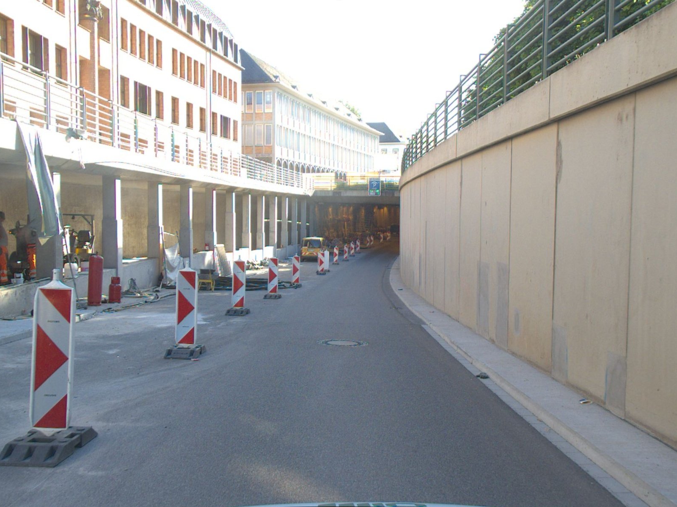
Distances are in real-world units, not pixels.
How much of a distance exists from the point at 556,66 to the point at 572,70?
1.04 meters

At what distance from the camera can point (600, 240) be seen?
668cm

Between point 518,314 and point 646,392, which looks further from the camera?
point 518,314

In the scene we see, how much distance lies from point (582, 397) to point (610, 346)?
68 cm

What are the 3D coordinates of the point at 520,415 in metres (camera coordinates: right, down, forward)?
(1.73, 1.47, 6.53)

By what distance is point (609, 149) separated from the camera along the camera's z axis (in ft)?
21.2

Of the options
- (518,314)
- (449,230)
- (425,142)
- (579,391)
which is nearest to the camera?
(579,391)

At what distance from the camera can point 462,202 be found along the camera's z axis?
45.4 ft

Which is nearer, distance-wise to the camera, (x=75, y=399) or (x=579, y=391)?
(x=75, y=399)

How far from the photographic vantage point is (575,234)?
736 centimetres

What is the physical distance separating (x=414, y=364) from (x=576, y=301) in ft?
8.61

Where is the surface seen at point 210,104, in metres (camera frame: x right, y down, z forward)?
(-11.96, -13.23, 63.64)

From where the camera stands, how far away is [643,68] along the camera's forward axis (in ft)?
18.2

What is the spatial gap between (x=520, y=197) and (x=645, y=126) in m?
3.71

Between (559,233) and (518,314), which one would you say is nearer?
(559,233)

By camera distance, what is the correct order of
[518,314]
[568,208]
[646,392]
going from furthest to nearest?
[518,314] > [568,208] > [646,392]

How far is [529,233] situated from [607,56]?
3148mm

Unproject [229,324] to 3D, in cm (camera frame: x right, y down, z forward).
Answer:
(-215, 133, 1340)

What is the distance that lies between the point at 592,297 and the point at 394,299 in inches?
577

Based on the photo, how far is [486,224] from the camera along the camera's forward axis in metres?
11.5

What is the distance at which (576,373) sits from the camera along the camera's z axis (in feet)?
24.0

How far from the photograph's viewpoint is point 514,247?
32.1ft

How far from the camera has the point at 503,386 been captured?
784 cm
